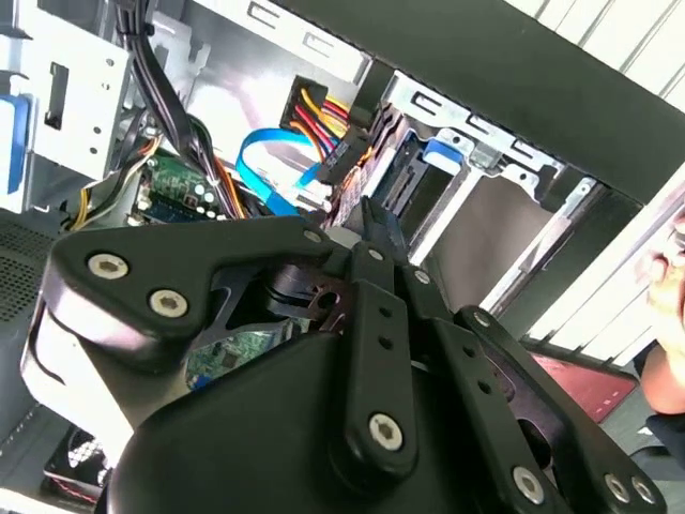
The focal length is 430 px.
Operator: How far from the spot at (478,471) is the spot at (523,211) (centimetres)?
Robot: 20.6 centimetres
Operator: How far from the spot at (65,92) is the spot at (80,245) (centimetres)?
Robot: 13.8 centimetres
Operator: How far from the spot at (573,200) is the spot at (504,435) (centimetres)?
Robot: 14.1 centimetres
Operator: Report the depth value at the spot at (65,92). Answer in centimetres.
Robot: 17.5 centimetres
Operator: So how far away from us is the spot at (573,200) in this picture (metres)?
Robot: 0.185 metres
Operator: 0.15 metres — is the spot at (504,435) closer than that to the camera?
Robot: yes
